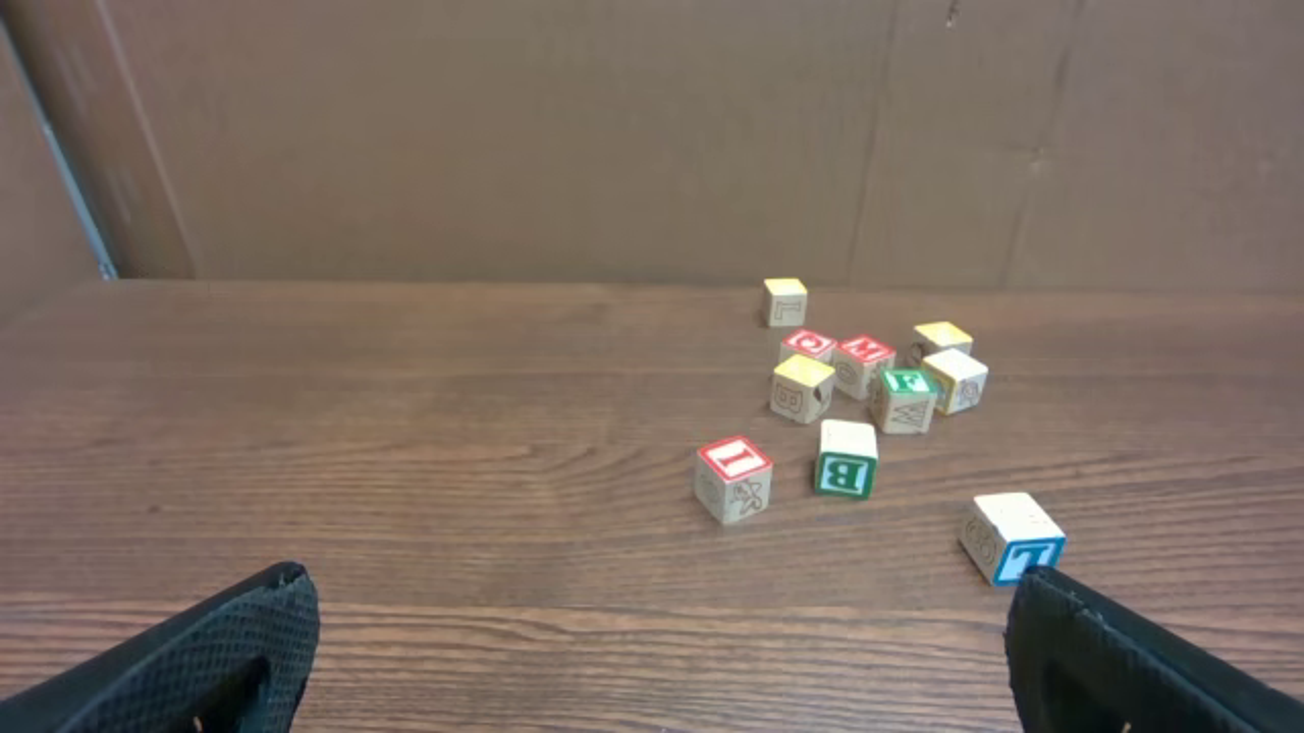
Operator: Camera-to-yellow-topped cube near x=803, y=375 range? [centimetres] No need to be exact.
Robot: 42
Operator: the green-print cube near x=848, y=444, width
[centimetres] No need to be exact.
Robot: 3
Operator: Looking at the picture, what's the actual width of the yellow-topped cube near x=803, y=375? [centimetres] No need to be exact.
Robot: 4
